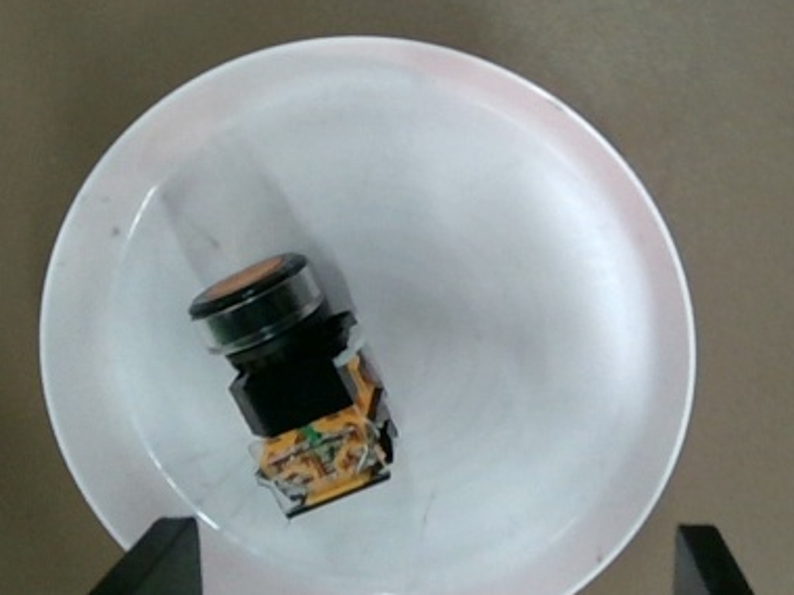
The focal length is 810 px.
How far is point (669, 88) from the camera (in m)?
0.23
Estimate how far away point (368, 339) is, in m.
0.24
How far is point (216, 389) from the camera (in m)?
0.24
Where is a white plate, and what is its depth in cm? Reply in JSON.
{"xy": [500, 255], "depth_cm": 23.9}
